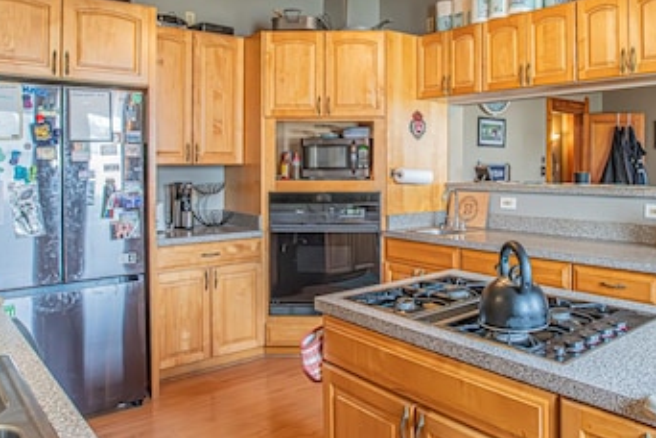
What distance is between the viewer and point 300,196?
161 inches

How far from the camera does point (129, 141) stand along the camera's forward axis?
3.40 m

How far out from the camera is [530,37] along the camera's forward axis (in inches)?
127

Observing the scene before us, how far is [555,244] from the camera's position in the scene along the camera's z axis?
10.5 ft

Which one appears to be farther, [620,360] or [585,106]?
[585,106]

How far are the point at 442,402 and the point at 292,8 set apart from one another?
387 centimetres

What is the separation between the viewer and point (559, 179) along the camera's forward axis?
12.3 feet

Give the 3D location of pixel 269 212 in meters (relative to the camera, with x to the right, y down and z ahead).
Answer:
(-0.38, -0.06, 4.10)

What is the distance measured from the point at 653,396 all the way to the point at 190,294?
124 inches

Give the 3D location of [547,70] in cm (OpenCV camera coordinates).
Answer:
(124, -84, 314)

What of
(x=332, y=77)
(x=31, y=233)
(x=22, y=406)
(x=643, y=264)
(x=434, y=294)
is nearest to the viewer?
(x=22, y=406)

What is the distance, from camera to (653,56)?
2.67 meters

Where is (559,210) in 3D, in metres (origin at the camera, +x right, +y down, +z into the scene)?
(1.45, -0.05, 3.55)

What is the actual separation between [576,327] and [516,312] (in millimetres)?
191

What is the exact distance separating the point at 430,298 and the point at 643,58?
181 centimetres

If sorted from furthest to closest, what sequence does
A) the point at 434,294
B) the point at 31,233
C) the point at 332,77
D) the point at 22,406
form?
the point at 332,77, the point at 31,233, the point at 434,294, the point at 22,406

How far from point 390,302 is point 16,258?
7.02 ft

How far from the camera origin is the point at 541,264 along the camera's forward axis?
301 centimetres

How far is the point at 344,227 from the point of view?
13.3 ft

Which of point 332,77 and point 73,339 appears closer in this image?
point 73,339

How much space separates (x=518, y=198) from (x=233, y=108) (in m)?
2.06

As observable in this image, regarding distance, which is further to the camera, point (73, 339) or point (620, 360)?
point (73, 339)

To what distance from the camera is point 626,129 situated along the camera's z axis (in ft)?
11.2
